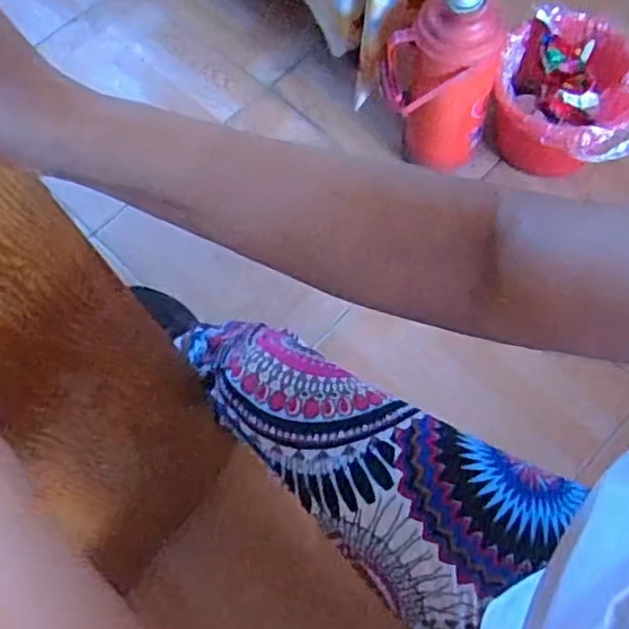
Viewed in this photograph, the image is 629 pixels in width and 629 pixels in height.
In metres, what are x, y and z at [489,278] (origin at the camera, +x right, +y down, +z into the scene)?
(0.093, -0.019, 0.371)

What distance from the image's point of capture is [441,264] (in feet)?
1.21

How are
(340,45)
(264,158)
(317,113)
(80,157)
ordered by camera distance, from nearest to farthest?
(80,157) → (264,158) → (340,45) → (317,113)

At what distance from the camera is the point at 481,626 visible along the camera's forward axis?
56.4 cm

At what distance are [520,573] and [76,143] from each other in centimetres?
45.7

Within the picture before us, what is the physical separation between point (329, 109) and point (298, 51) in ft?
0.38

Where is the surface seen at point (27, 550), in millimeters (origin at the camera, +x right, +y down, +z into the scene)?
(-123, 101, 310)

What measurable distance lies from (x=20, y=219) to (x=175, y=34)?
3.392 feet

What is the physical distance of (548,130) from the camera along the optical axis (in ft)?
3.12

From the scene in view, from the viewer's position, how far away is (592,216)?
35.7 cm

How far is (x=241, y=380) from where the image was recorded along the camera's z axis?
0.59 metres

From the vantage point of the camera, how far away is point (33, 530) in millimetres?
315

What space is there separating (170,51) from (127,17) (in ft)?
0.58

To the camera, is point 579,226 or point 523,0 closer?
point 579,226

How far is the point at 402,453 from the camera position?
0.57 meters

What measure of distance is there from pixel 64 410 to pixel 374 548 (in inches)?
10.53

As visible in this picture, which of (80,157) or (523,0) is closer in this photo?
(80,157)

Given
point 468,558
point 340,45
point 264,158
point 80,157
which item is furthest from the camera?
point 340,45

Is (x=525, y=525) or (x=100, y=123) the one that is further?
(x=525, y=525)

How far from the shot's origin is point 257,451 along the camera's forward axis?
0.60m

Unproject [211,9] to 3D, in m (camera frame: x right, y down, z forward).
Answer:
(-0.186, -0.550, 1.244)

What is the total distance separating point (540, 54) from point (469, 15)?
0.688 feet

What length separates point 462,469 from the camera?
57.9 centimetres
